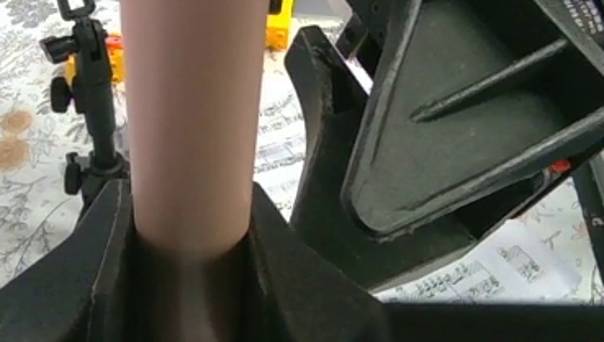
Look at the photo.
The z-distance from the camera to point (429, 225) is 0.227 metres.
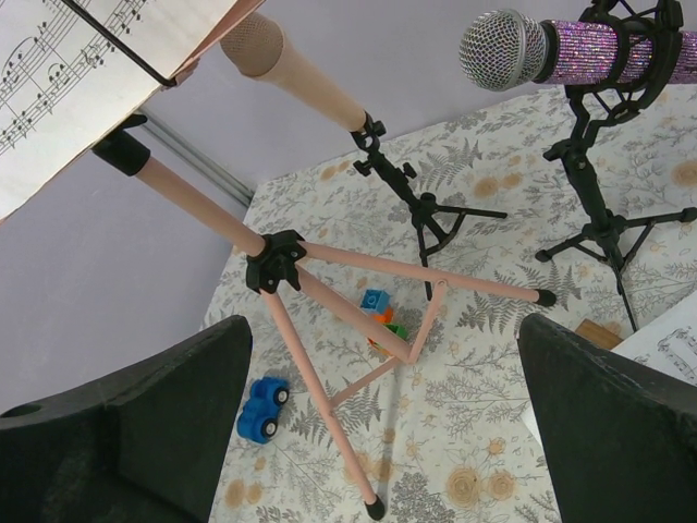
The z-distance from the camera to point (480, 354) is 0.554 metres.
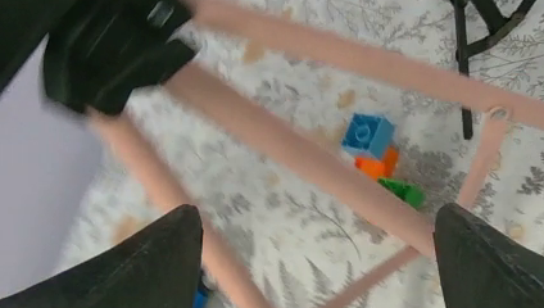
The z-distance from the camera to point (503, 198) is 0.374 metres.
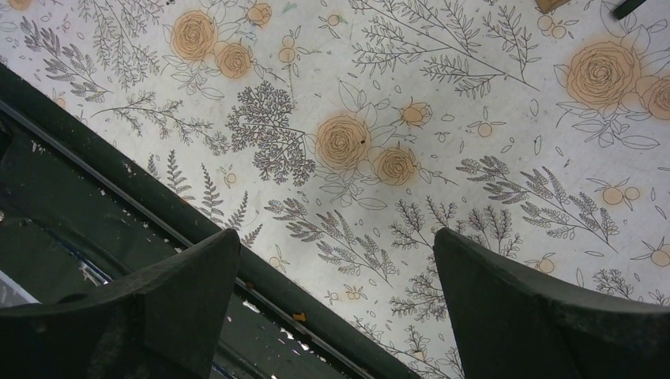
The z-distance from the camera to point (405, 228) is 0.242 metres.
